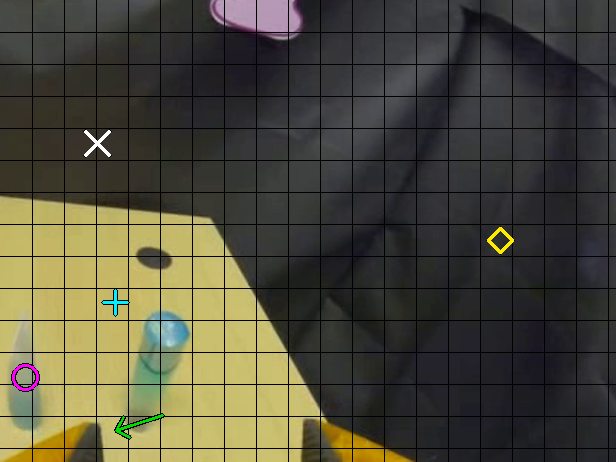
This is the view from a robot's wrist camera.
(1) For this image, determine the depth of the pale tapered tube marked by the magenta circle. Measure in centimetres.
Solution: 31.7 cm.
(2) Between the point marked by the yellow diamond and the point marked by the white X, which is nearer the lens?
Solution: The point marked by the white X.
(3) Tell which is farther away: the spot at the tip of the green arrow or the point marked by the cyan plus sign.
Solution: The point marked by the cyan plus sign.
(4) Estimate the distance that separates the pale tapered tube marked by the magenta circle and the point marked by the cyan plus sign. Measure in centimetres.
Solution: 24.8 cm.
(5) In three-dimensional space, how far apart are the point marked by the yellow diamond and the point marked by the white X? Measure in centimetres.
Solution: 71.1 cm.
